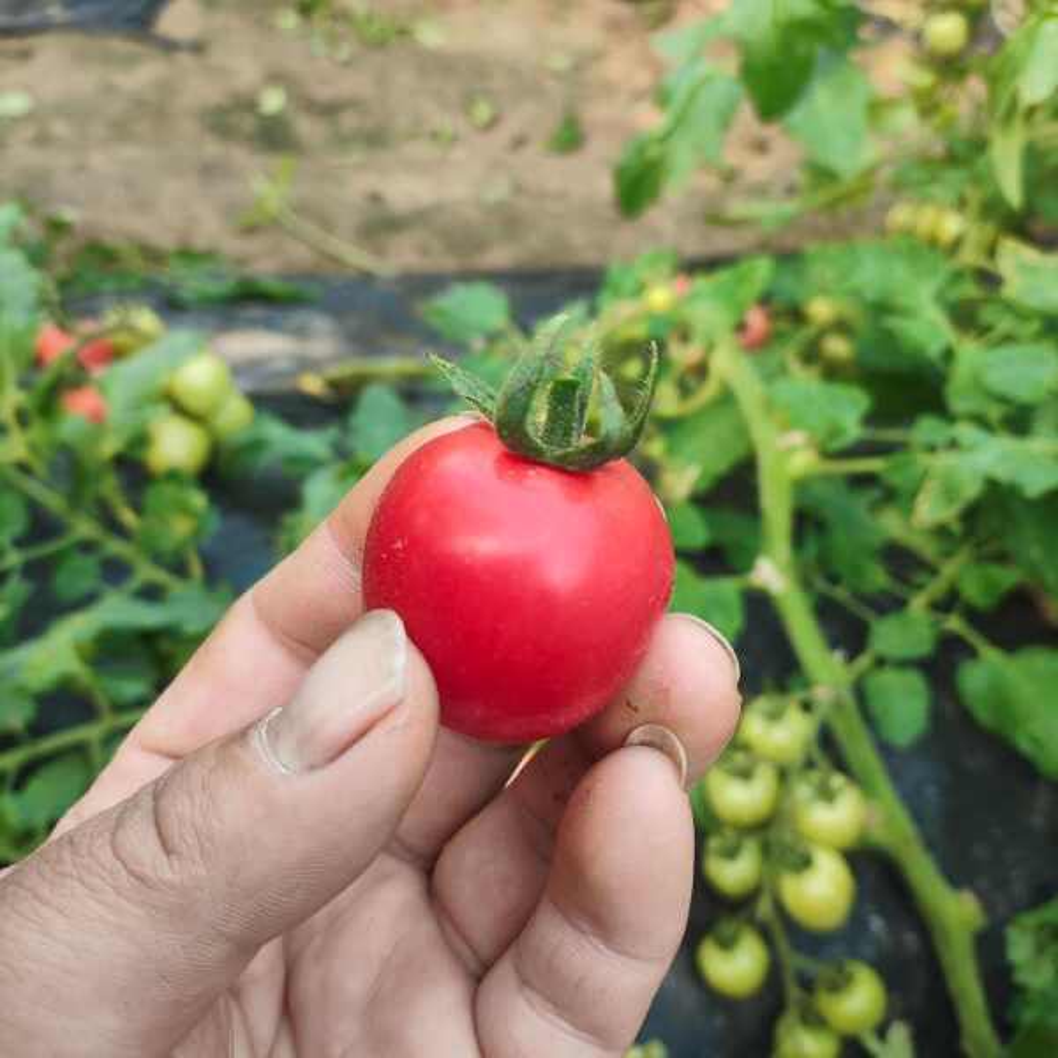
Given the green leaf at <834, 119> and pixel <348, 605>, return the one closer to the camera. Reply in plain English.
Answer:
Depth-wise, of the green leaf at <834, 119> and pixel <348, 605>, the nearer is pixel <348, 605>.
which one is more distant pixel <381, 715> or pixel <1037, 704>
Reply in plain English.
Answer:
Of pixel <381, 715> and pixel <1037, 704>, the more distant from the viewpoint is pixel <1037, 704>.
How far is the green unripe tomato at <819, 891> from me, looking through this camera? Use inches. A rough figure will do. Reply in plain English.
Answer:
The estimated depth of the green unripe tomato at <819, 891> from the camera is 21 inches.
From where this photo was taken, how far away is pixel <871, 891>? Use inches. A rough figure will do. Reply in plain English.
Answer:
The distance from the camera to pixel <871, 891> is 22 inches.
